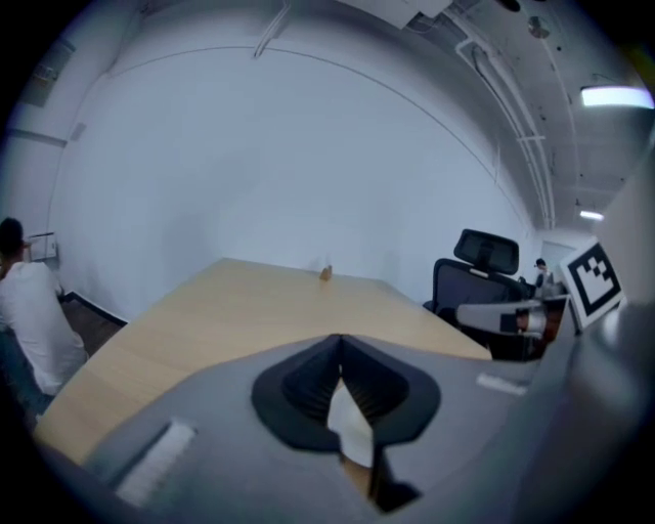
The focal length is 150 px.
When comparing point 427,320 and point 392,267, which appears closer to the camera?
point 427,320

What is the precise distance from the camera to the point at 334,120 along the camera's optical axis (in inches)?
27.04

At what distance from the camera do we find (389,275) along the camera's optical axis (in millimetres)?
1003

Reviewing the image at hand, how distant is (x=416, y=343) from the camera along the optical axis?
1.279 ft

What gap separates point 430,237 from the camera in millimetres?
1035

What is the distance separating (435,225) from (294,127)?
1134 mm

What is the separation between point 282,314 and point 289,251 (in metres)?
0.449

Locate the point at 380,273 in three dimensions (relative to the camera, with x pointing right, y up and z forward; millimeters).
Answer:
(318, -86, 978)

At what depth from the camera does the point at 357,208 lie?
839 millimetres

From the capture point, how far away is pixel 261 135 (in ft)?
2.032

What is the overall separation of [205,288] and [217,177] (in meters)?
0.572

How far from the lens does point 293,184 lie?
0.724m

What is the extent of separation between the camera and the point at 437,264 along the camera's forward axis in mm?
791

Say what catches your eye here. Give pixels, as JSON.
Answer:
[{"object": "white plate", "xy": [352, 423]}]

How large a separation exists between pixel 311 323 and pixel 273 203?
609 mm

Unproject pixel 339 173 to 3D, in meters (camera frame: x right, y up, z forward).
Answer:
(0.042, 0.470, 0.768)

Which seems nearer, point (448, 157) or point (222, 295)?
point (222, 295)
